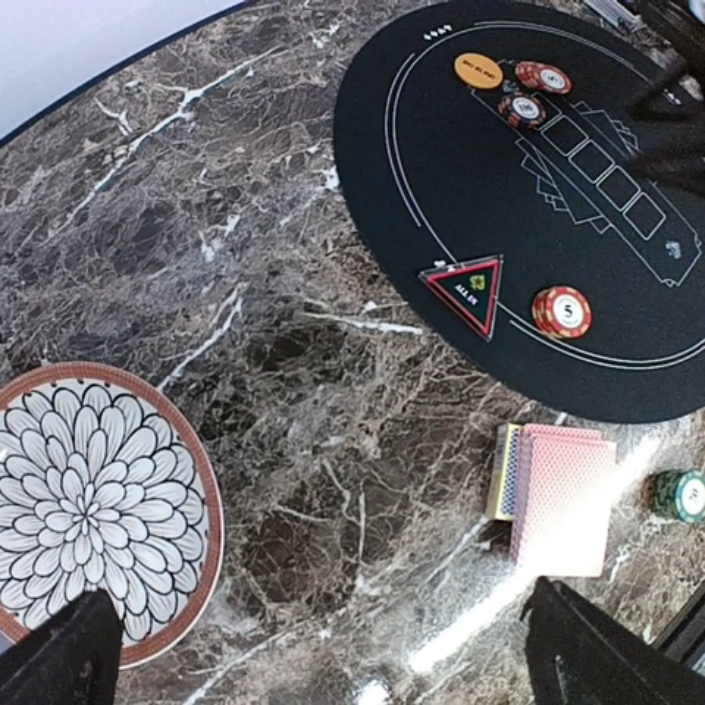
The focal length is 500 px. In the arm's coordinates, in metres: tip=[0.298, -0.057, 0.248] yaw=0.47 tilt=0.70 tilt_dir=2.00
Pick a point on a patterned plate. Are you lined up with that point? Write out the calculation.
Patterned plate: at (84, 485)
Spot straight below the gripper: (310, 537)
Gap right in the picture ~ -0.156 m
Gap up in the picture ~ 0.031 m
Picture right, in the arm's axes = (cos(yaw), sin(yaw)) = (cos(0.47), sin(0.47)) = (0.892, 0.453)
Picture up, in the arm's axes = (-sin(yaw), cos(yaw)) = (-0.453, 0.892)
Move = gap right * picture right + gap up * picture up = -0.156 * (0.892, 0.453) + 0.031 * (-0.453, 0.892) = (-0.153, -0.043) m
New position = tip + move = (0.298, -0.057) + (-0.153, -0.043) = (0.145, -0.100) m
Distance to move = sqrt((-0.153)**2 + (-0.043)**2) = 0.159 m
Lined up (within 0.02 m)? 0.159 >= 0.02, so no
